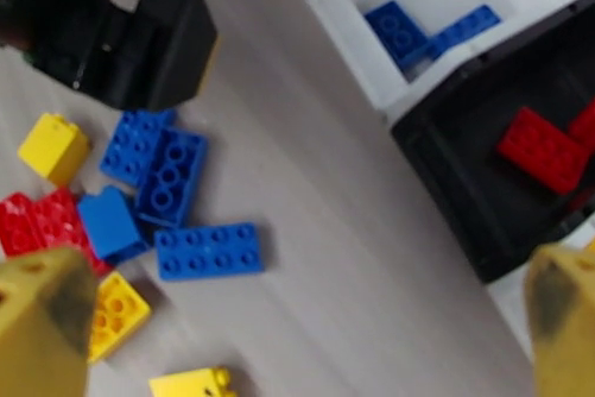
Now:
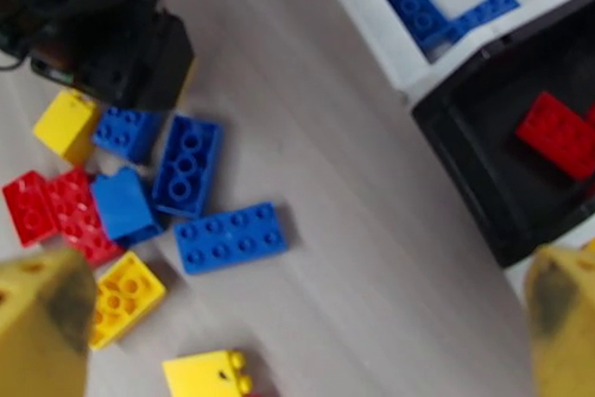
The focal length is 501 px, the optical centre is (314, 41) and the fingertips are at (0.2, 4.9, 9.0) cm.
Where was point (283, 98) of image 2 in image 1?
[263, 118]
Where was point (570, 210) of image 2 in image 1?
[552, 226]
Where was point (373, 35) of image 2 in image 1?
[352, 54]
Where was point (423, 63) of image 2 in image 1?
[402, 82]
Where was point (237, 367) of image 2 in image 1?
[222, 384]
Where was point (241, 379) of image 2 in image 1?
[226, 396]
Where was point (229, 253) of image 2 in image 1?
[206, 267]
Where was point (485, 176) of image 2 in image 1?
[464, 194]
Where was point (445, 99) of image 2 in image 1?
[424, 117]
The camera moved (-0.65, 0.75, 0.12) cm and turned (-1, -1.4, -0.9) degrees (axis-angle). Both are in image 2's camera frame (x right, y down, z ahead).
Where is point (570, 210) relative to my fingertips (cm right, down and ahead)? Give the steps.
Same point in image 1: (552, 226)
Lens distortion: too large to triangulate
Depth by eye: about 24.5 cm
Right of the camera: about 14.8 cm
Down from the camera: about 9.8 cm
From the fingertips = (right, down, depth) - fingertips = (14.8, 9.8, 24.5) - (0.2, 4.9, 9.0) = (14.6, 4.9, 15.5) cm
Would the fingertips close on that exact spot? no
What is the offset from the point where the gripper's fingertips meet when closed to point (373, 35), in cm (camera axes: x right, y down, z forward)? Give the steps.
Same point in image 1: (352, 54)
Lens distortion: small
Without the rotation = (352, 54) rotated by (1, 1.4, 0.9) degrees = (364, 46)
Disparity in y = 46 - 35 = 11 px
Pixels from centre = 46 - 41 = 5 px
Depth = (focal length * move down - pixels from centre * move ahead) / disparity = (501 * 0.75 - 5 * 0.12) / 11 = (375.75 - 0.6) / 11 = 375.15 / 11 = 34.1 cm
Right of the camera = (x - centre x) * depth / focal length = (373 - 314) * 34.1 / 501 = 4.0 cm
Down from the camera = (y - centre y) * depth / focal length = (35 - 41) * 34.1 / 501 = -0.4 cm
From the fingertips = (right, down, depth) - fingertips = (4.0, -0.4, 34.1) - (0.2, 4.9, 9.0) = (3.8, -5.3, 25.1) cm
Would the fingertips close on that exact spot? no
